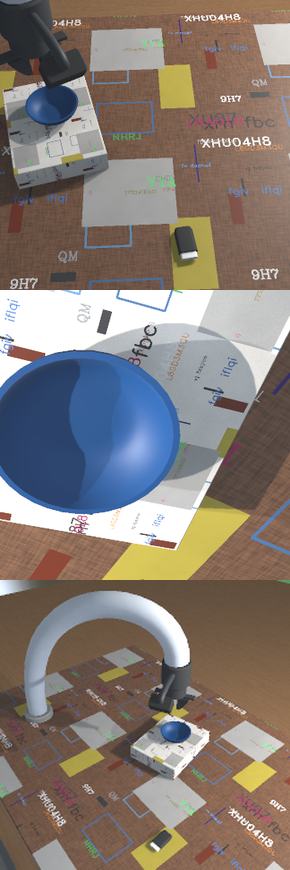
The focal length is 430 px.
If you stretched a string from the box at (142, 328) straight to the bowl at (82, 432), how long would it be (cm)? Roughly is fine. Looks like 6 centimeters.
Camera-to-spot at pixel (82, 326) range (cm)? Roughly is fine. The camera is 19 centimeters from the spot at pixel (82, 326).
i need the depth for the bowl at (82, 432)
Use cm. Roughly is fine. That's 21 centimeters.
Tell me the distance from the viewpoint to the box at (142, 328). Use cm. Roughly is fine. The depth is 19 centimeters.
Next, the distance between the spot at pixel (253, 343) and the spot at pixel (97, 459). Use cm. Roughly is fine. ~9 centimeters
